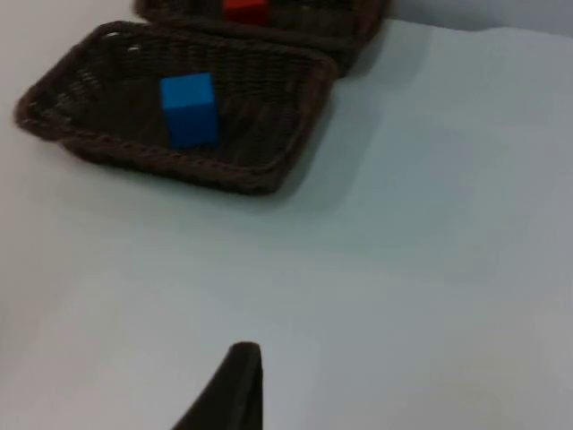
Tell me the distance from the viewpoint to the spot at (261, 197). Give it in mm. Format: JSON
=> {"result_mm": 530}
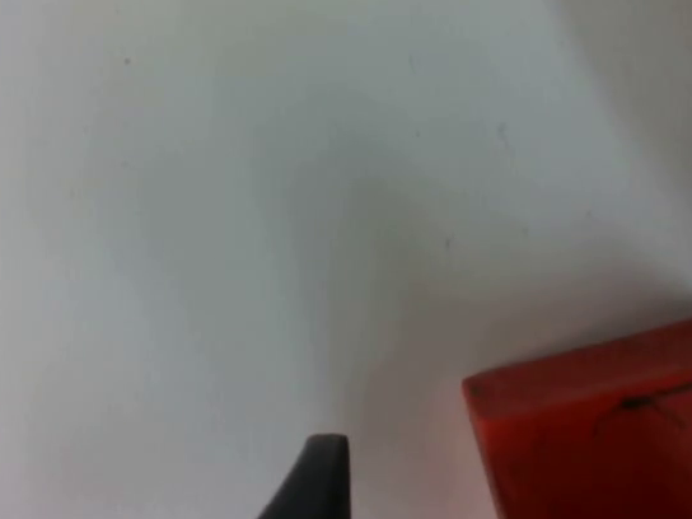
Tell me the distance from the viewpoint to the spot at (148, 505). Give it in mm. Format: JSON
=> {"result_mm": 147}
